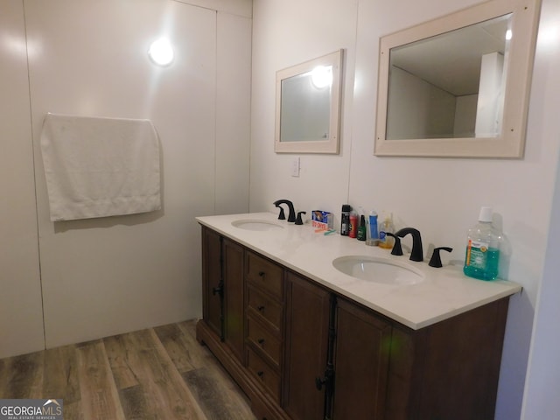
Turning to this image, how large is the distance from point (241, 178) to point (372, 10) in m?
1.50

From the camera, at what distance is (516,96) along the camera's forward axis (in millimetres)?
1176

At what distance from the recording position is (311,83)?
2.12 metres

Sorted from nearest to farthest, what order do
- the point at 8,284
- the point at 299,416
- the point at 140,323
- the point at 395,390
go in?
the point at 395,390 < the point at 299,416 < the point at 8,284 < the point at 140,323

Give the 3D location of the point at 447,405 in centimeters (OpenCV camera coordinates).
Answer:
(51, 60, 109)

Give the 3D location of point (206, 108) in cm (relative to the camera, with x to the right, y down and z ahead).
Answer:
(-53, -73, 257)

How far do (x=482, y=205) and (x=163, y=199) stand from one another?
196cm

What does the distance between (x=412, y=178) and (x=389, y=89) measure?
424 mm

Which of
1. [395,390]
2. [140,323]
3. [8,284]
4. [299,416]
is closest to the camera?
[395,390]

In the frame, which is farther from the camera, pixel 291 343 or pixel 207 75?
pixel 207 75

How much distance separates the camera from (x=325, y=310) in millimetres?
1271

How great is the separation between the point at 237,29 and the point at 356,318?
2.30 meters

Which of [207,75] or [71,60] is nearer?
[71,60]

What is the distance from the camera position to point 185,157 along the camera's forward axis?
2.53 meters

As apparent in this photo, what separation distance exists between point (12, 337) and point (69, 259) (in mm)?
542

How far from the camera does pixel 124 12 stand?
2.21 m

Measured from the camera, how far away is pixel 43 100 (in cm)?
206

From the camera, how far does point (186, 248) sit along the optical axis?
2631mm

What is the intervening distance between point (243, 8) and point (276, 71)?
0.62 metres

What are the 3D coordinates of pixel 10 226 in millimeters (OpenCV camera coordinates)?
(-1551, 93, 2059)

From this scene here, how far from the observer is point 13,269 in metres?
2.10

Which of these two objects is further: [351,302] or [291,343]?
[291,343]

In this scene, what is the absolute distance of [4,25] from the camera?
1.93m
